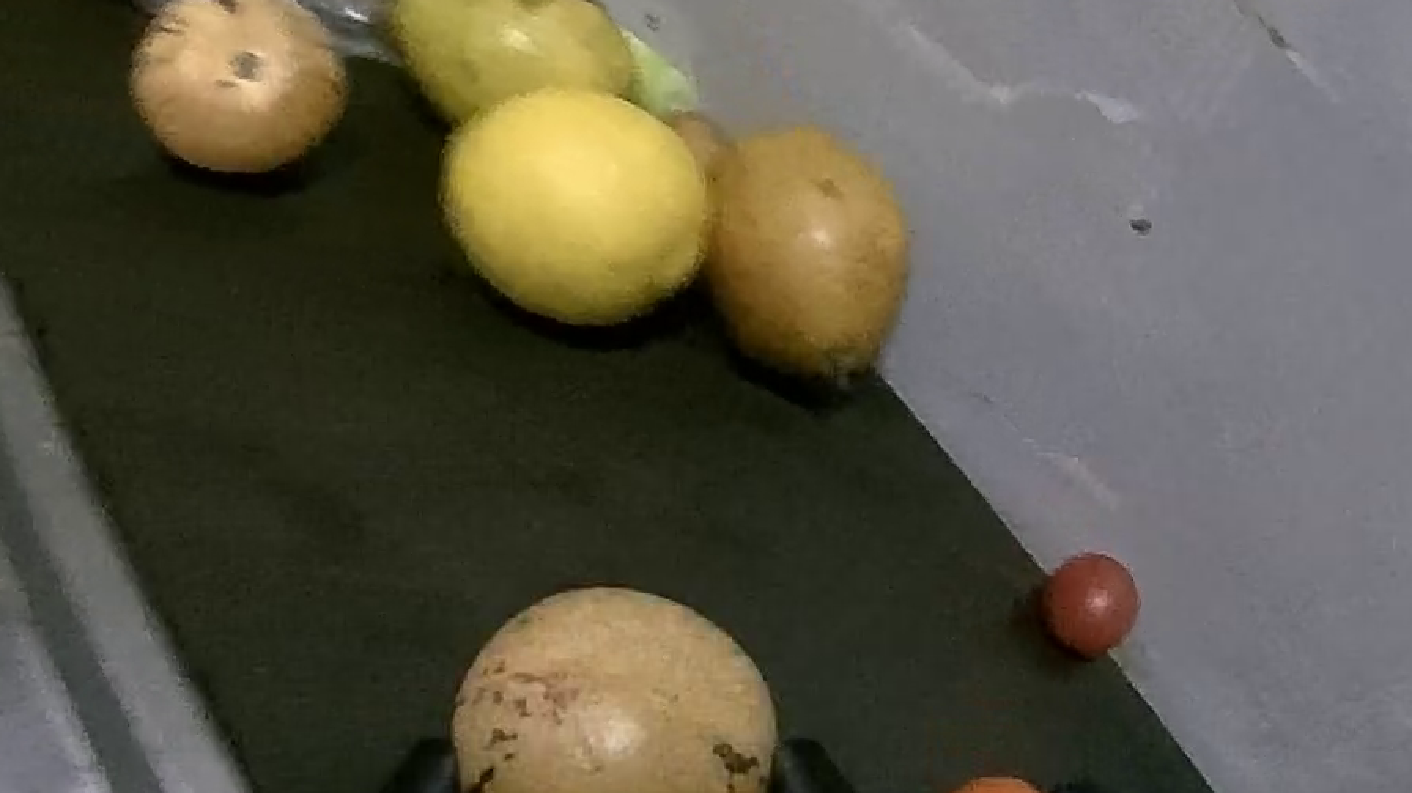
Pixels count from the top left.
After turning the picture upside down, would the yellow lemon seen at (575, 203) end up nearer the top edge than the red tomato seen at (1091, 601)? -> no
If the two objects were slid sideways until they lined up along the camera's line of sight, which would be blocked from view, the yellow lemon seen at (575, 203) or the brown oval fruit seen at (609, 729)? -> the yellow lemon
Which piece, right or left, would the red tomato seen at (1091, 601) land in if the picture were sliced top to bottom at a point between the red tomato seen at (1091, 601) and the yellow lemon seen at (575, 203)? -> right
After the wrist spins the camera 360 degrees about its viewing axis, where does the red tomato seen at (1091, 601) appear, right or left? -> right
Which direction should the red tomato seen at (1091, 601) be pushed, toward the camera or away from the camera, so it ends up the same distance from the lens as the brown oval fruit seen at (609, 729)? -> toward the camera
With a gradient filter shading the lower part of the frame, which of the yellow lemon seen at (575, 203) or the brown oval fruit seen at (609, 729) receives heavier shading? -> the brown oval fruit
